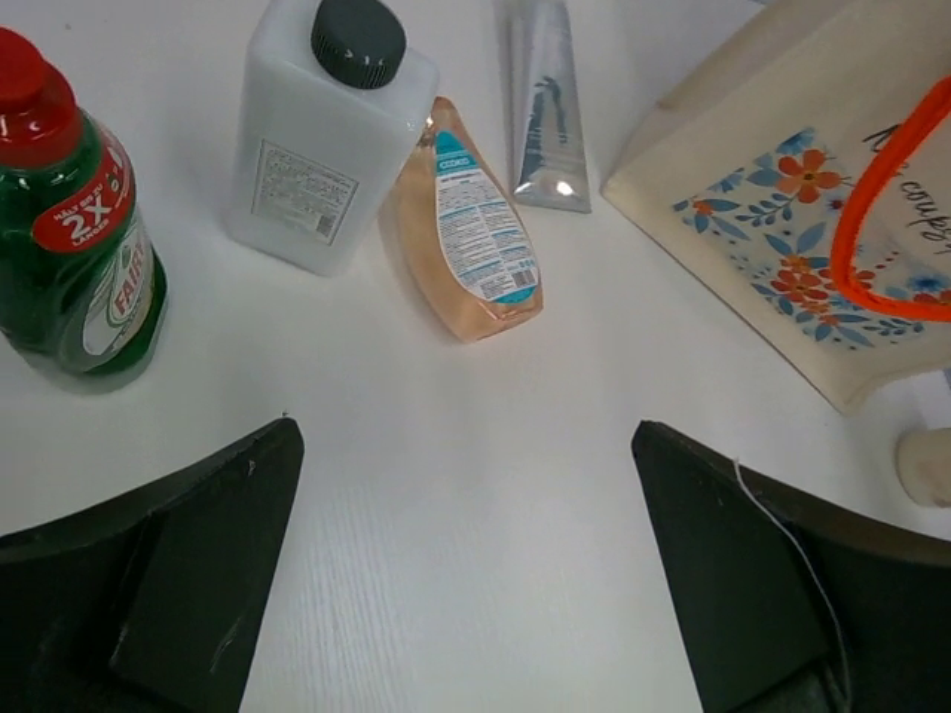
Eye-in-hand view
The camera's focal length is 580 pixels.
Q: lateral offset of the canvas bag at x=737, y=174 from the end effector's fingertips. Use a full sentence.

Lining my fingers up with the canvas bag takes a sideways move of 7.8 in right.

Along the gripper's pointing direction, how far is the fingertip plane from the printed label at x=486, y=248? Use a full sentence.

Ignoring sideways offset, the printed label at x=486, y=248 is ahead of the fingertips along the approach axis by 8.5 in.

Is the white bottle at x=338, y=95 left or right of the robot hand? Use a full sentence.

From the hand's current position, the white bottle at x=338, y=95 is to the left.

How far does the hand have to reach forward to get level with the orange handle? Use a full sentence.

Counting only the direction the gripper points, the orange handle is ahead of the jaw tips by 9.3 in.

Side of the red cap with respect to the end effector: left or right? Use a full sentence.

The lateral correction needed for the red cap is to the left.

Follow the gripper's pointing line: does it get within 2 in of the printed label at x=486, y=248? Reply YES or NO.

NO

